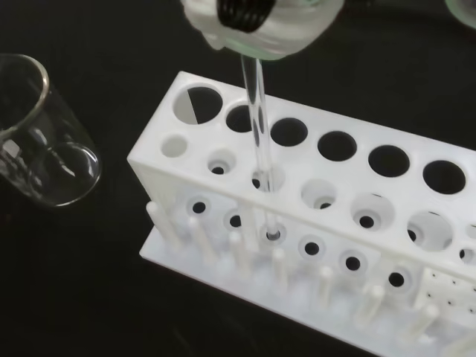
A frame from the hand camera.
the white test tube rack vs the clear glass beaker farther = clear glass beaker
